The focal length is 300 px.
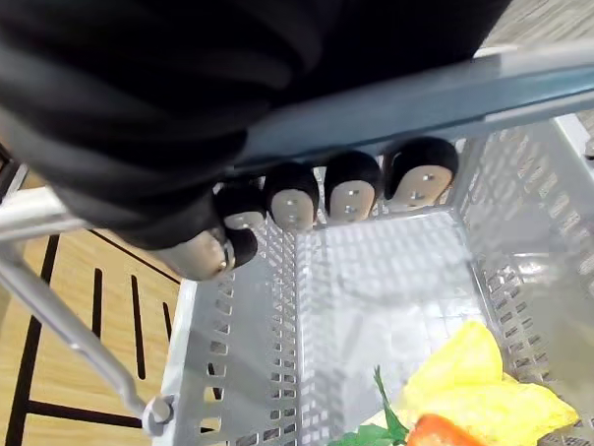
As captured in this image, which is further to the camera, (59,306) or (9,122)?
(59,306)

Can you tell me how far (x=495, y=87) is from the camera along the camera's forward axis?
73 mm

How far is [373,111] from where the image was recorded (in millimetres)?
76

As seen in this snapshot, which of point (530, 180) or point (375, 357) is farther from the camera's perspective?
point (375, 357)

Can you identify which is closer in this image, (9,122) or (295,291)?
(9,122)

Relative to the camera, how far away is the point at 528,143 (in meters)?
0.212

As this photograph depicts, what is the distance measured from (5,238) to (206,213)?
0.079 m

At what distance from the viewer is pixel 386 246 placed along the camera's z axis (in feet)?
1.277

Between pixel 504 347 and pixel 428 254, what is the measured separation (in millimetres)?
122

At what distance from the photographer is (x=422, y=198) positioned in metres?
0.092

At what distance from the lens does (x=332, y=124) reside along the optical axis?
0.260ft

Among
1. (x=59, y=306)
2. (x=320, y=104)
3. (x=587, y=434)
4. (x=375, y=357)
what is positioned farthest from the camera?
(x=375, y=357)

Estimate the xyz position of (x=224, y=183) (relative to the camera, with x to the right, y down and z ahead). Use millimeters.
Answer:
(-23, -12, 93)

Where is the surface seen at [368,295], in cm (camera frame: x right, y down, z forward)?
(8.8, 9.0, 36.5)

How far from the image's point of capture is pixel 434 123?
8.0cm

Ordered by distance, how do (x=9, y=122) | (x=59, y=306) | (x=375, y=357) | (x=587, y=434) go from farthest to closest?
(x=375, y=357) → (x=587, y=434) → (x=59, y=306) → (x=9, y=122)

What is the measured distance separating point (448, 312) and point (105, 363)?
1.067ft

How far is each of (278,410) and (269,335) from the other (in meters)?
0.066

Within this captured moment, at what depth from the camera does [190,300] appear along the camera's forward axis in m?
0.193

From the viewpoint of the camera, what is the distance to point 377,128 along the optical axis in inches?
3.16

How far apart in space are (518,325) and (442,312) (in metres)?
0.081

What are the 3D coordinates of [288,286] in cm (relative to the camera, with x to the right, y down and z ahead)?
(-1.0, 7.6, 35.7)

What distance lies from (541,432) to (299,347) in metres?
0.217
